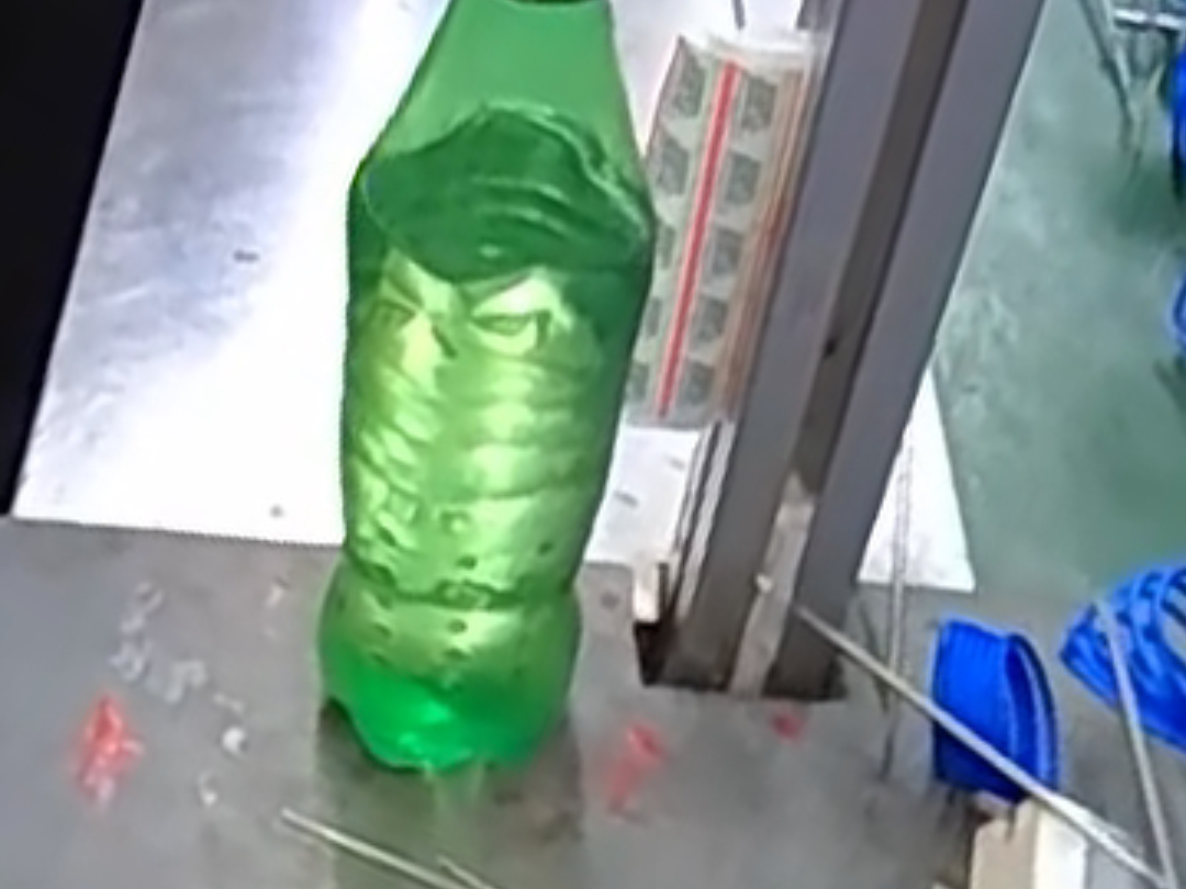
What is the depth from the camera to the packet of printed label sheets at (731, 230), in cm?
49.0
